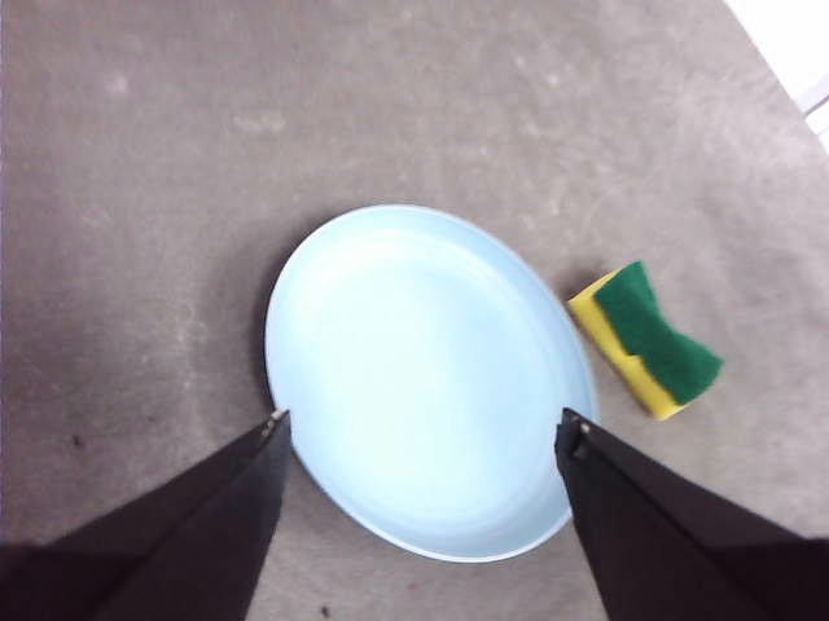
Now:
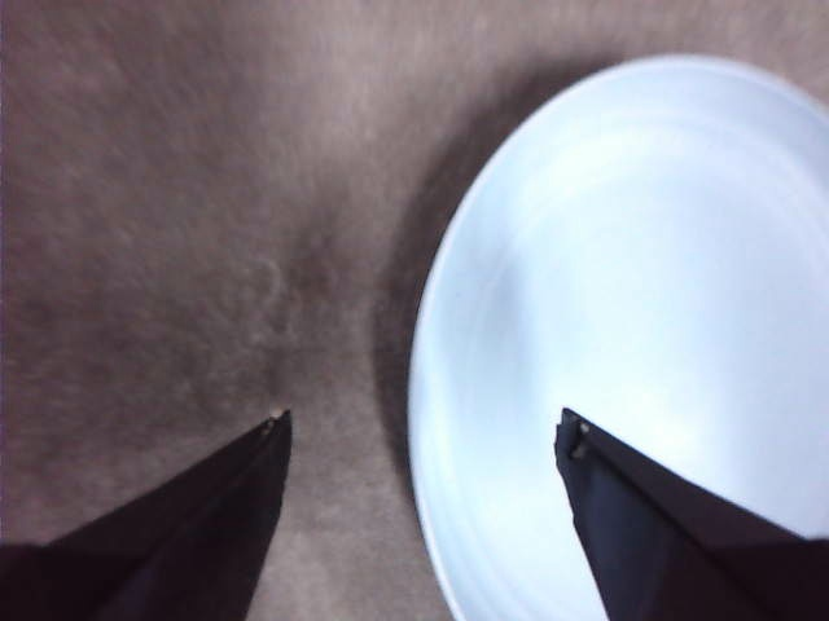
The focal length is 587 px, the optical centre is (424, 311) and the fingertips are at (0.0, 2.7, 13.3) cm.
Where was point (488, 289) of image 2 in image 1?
[304, 318]
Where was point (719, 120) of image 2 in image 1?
[430, 239]
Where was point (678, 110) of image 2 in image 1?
[405, 233]
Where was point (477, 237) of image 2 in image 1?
[294, 290]
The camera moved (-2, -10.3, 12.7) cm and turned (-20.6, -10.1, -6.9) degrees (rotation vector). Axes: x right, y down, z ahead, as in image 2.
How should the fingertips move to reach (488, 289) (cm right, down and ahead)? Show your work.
Match in image 1: (304, 318)
Lens distortion: small
Without the rotation = (304, 318) rotated by (20.6, 10.1, 6.9) degrees = (419, 91)
Parallax in y = 91 - 289 = -198 px
Pixels from centre = 91 - 311 = -220 px
Depth = (focal length × move down - pixels from centre × move ahead) / parallax = (587 × (-10.3) - (-220) × 12.7) / (-198) = (-6046.1 - (-2794)) / (-198) = -3252.1 / (-198) = 16.4 cm
Right of the camera = (x - centre x) × depth / focal length = (488 - 424) × 16.4 / 587 = 1.8 cm
Down from the camera = (y - centre y) × depth / focal length = (289 - 311) × 16.4 / 587 = -0.6 cm
Offset = (right, down, depth) - fingertips = (1.8, -0.6, 16.4) - (0.0, 2.7, 13.3) = (1.8, -3.3, 3.1) cm
Between the fingers? no
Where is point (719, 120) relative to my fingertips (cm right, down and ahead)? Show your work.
Match in image 1: (430, 239)
Lens distortion: small
Without the rotation = (430, 239) rotated by (20.6, 10.1, 6.9) degrees = (567, 8)
Parallax in x = 567 - 719 = -152 px
Pixels from centre = 567 - 424 = 143 px
Depth = (focal length × move right - pixels from centre × move ahead) / parallax = (587 × (-2) - 143 × 12.7) / (-152) = (-1174 - 1816.1) / (-152) = -2990.1 / (-152) = 19.7 cm
Right of the camera = (x - centre x) × depth / focal length = (719 - 424) × 19.7 / 587 = 9.9 cm
Down from the camera = (y - centre y) × depth / focal length = (120 - 311) × 19.7 / 587 = -6.4 cm
Offset = (right, down, depth) - fingertips = (9.9, -6.4, 19.7) - (0.0, 2.7, 13.3) = (9.9, -9.1, 6.4) cm
Between the fingers? no
